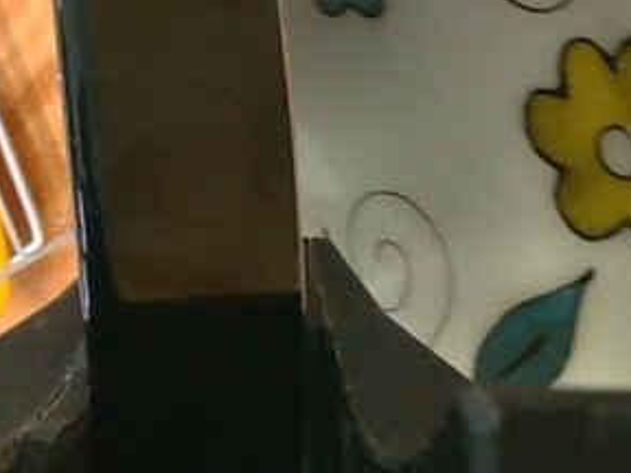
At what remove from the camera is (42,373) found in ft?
0.287

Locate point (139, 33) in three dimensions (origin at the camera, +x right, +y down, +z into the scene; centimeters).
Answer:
(-1.7, -1.9, 8.7)

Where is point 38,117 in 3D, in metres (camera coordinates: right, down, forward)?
(-0.125, -0.054, 0.412)

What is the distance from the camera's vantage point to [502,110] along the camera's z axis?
20.7 cm

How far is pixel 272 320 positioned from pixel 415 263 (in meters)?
0.149

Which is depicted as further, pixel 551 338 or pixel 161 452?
pixel 551 338

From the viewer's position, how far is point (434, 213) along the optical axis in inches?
9.18

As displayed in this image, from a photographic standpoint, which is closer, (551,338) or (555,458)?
(555,458)

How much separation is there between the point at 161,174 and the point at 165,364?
0.020 meters

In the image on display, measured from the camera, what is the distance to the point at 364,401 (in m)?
0.081

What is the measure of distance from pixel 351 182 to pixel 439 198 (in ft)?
0.101

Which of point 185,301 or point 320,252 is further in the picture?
point 320,252

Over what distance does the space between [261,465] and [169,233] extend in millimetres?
27

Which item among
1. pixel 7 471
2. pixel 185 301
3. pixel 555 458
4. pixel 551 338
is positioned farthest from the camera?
pixel 551 338

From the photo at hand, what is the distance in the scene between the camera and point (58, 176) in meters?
0.413

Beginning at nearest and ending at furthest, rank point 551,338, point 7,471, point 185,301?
point 7,471
point 185,301
point 551,338

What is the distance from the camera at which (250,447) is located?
99 millimetres

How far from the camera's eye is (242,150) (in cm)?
9.2

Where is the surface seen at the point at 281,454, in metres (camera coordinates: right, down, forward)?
(-0.004, 0.022, 0.100)

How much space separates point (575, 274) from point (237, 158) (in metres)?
0.130

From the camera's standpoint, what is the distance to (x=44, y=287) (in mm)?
459

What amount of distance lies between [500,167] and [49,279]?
29.6 centimetres

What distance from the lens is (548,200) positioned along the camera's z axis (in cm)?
20.6
